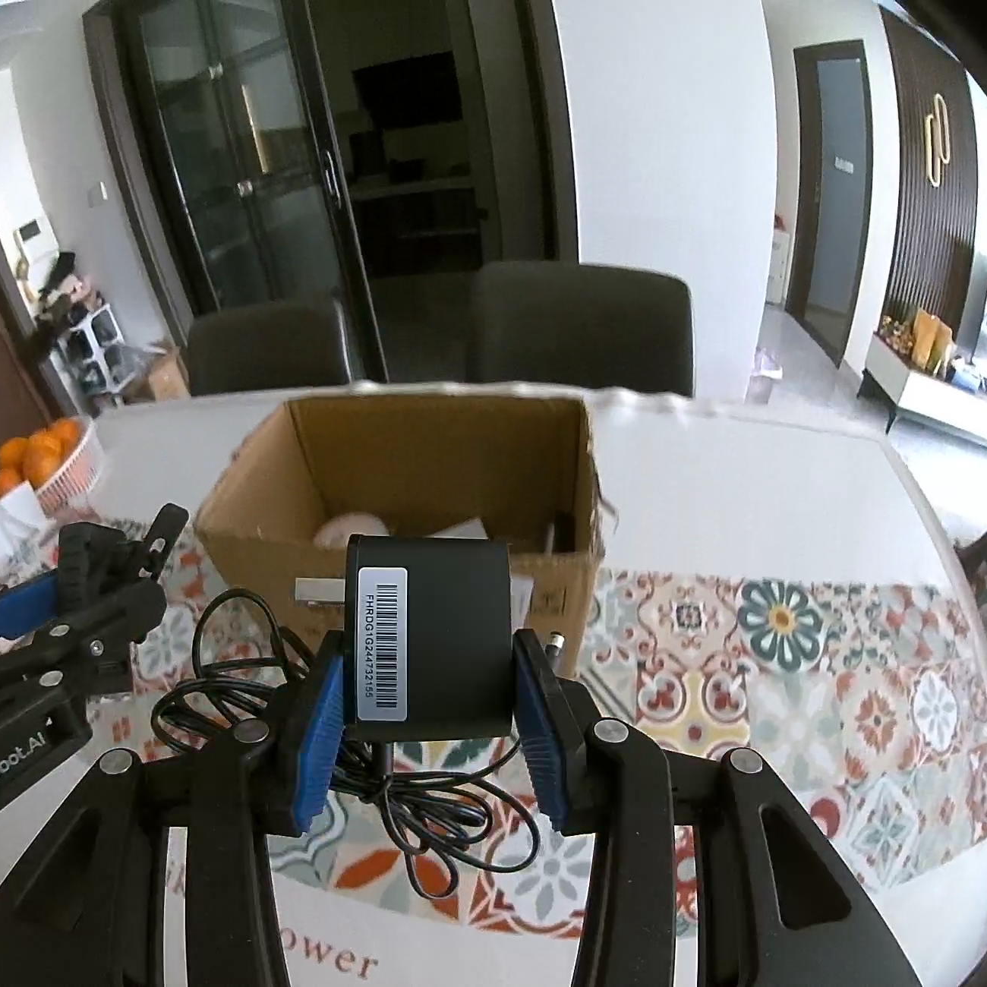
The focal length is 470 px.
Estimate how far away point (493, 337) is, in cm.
73.2
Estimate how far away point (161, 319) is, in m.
1.595
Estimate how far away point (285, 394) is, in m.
0.689
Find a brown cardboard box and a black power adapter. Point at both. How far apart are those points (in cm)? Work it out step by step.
Brown cardboard box: at (428, 464), depth: about 36.9 cm
Black power adapter: at (428, 663), depth: about 10.6 cm
Difference across the image: about 7.9 cm
Depth difference = 36.9 - 10.6 = 26.3 cm
Distance = sqrt(difference across the image^2 + depth difference^2) = sqrt(7.9^2 + 26.3^2) = 27.5 cm
